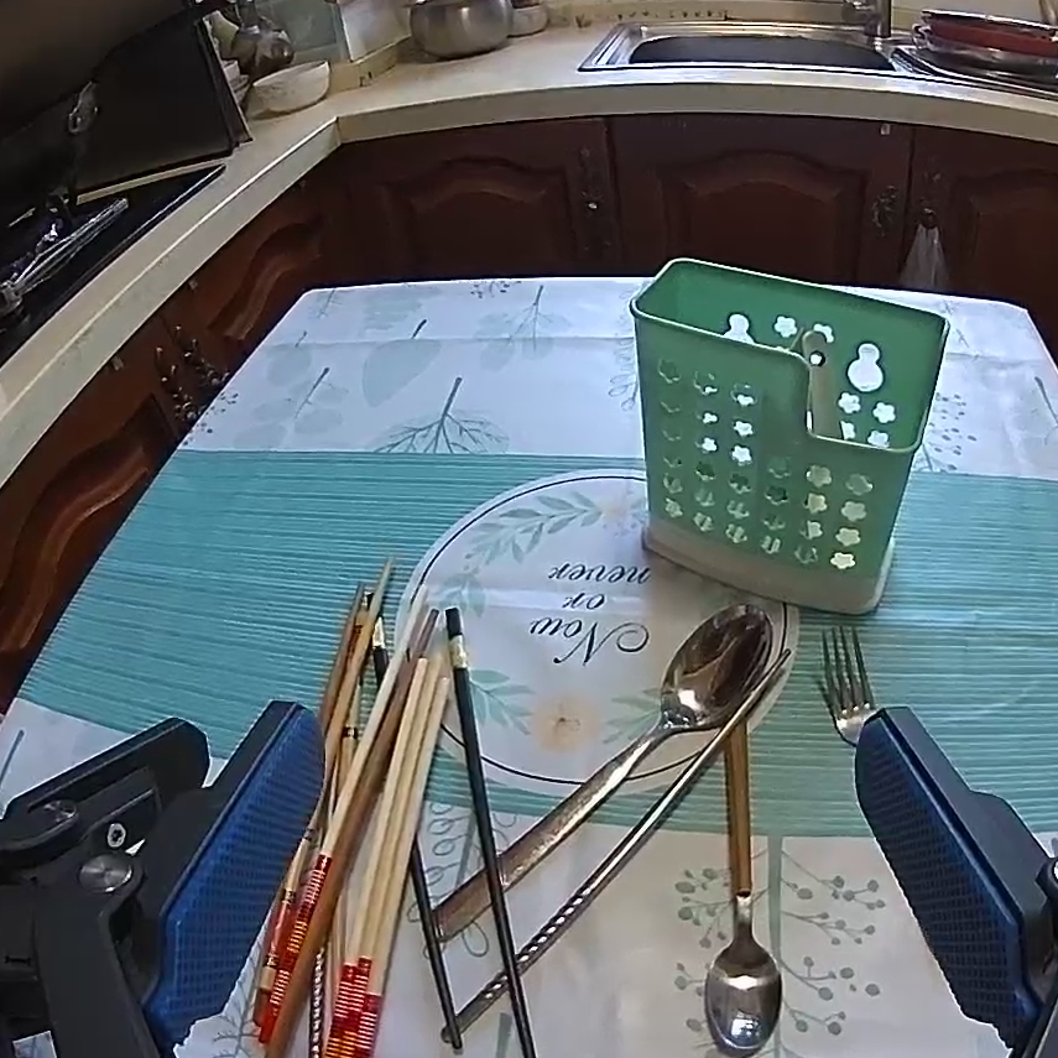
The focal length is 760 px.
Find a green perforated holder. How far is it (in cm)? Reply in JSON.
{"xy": [777, 499], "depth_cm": 33.8}
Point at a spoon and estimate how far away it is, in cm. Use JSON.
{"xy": [743, 985], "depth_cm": 23.6}
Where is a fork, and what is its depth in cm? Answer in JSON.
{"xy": [847, 683], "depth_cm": 33.8}
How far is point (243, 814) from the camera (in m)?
0.09
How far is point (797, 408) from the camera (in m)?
0.30
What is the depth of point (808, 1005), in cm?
23.7
